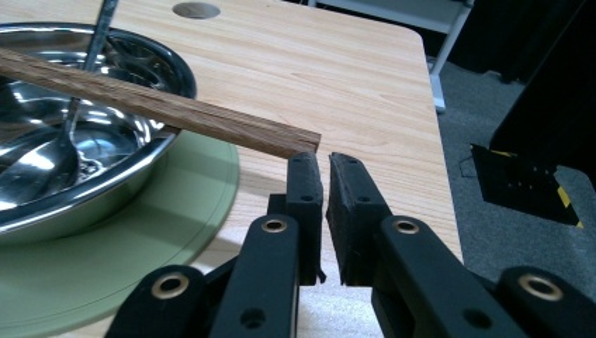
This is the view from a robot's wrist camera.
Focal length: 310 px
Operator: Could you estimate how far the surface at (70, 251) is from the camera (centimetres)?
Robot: 13
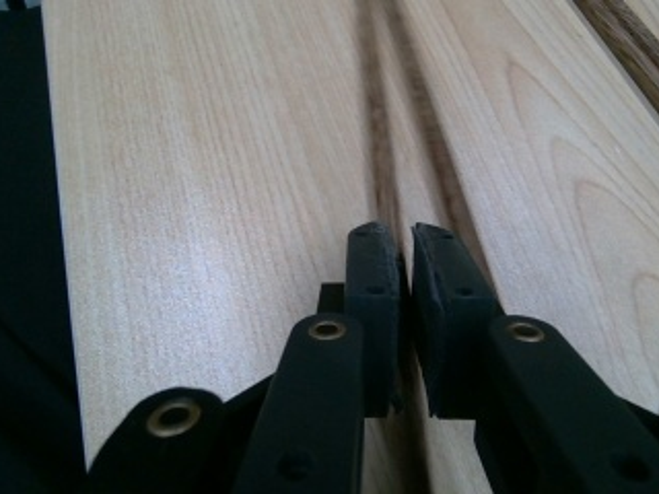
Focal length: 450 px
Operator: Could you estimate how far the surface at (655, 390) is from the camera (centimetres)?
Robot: 10
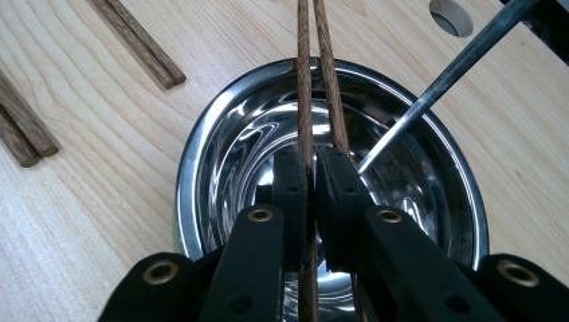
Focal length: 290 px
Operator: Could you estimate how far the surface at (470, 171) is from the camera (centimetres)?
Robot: 14
